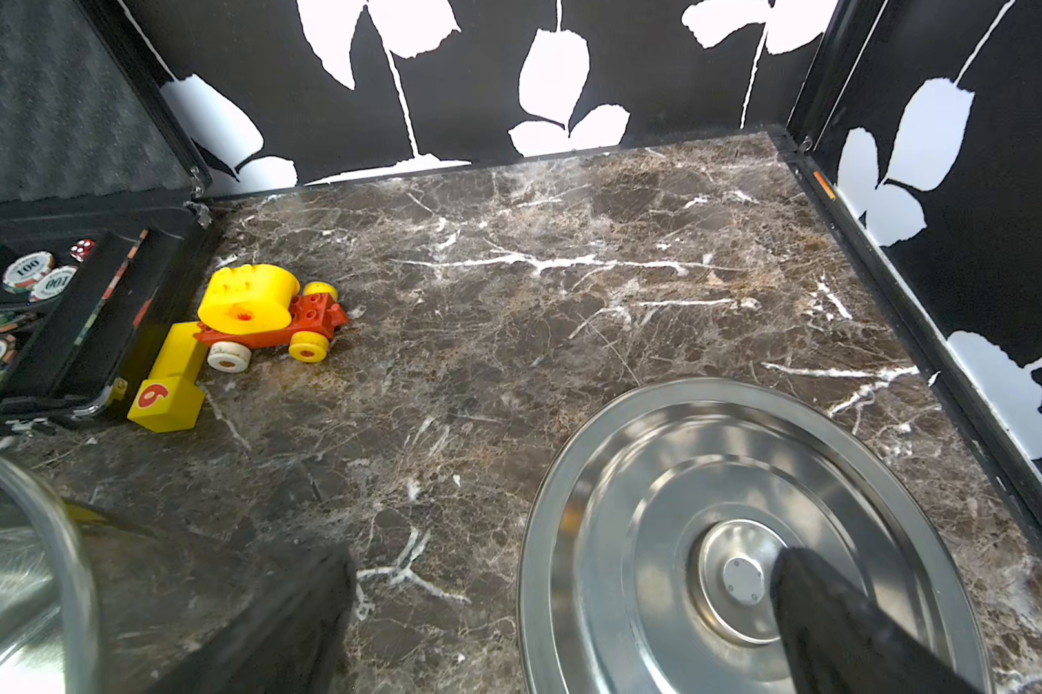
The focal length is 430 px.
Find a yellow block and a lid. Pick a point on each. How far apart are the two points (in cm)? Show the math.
Yellow block: at (246, 300), depth ≈ 31.9 cm
Lid: at (707, 475), depth ≈ 28.5 cm
Gap across the image ≈ 34.4 cm
Depth gap = 31.9 - 28.5 = 3.4 cm
Distance = √(gap across the image² + depth gap²) = √(34.4² + 3.4²) = 34.6 cm
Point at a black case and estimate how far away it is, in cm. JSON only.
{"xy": [70, 155], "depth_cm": 39.6}
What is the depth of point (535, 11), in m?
0.413
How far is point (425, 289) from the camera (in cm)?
39.9
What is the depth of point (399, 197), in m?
0.467
